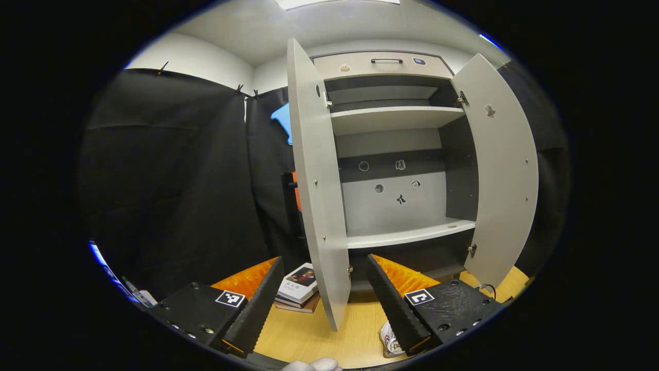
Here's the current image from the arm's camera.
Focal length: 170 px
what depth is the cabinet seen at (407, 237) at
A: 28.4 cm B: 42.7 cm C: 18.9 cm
B
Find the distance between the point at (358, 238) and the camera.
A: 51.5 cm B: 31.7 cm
A
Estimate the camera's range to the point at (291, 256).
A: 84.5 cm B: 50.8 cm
A
